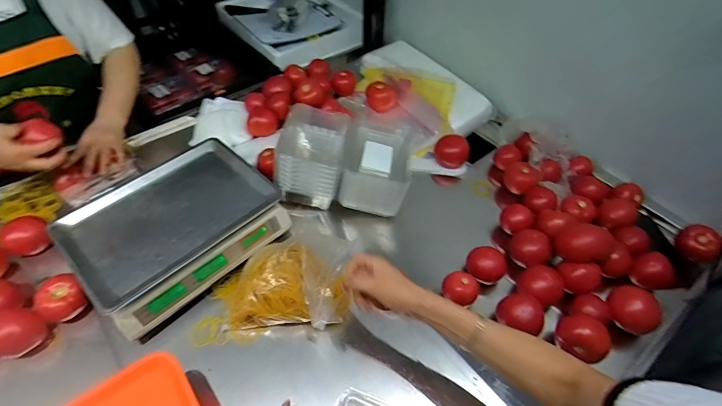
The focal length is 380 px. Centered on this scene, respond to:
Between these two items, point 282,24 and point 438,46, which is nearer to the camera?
point 438,46

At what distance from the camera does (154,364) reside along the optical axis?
513mm

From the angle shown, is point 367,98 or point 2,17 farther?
point 367,98

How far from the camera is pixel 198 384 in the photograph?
27.83 inches

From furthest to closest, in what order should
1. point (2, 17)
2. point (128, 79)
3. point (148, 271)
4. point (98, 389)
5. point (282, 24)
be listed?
1. point (282, 24)
2. point (128, 79)
3. point (2, 17)
4. point (148, 271)
5. point (98, 389)

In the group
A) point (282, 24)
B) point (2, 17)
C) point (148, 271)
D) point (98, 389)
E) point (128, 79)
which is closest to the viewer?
point (98, 389)

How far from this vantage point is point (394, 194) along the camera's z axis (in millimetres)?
783

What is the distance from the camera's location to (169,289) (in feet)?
2.118

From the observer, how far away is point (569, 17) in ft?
1.711

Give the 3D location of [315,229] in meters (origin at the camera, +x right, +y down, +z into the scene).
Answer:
(-0.107, 0.062, 0.905)

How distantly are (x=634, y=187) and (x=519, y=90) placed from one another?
1.072 feet

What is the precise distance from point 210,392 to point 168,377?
242 millimetres

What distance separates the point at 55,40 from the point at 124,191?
352 mm

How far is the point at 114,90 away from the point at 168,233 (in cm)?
46.6

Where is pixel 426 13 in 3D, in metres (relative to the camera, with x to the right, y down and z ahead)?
(0.177, -0.509, 1.033)

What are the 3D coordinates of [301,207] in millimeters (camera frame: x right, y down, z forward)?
(-134, 11, 866)

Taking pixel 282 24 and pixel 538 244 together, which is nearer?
pixel 538 244

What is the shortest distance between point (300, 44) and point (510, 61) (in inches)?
29.05

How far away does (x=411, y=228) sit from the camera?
103.5cm

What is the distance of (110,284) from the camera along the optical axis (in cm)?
61.2

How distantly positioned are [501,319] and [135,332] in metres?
0.607

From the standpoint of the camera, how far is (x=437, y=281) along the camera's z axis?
104.6cm

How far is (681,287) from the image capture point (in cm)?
73.6
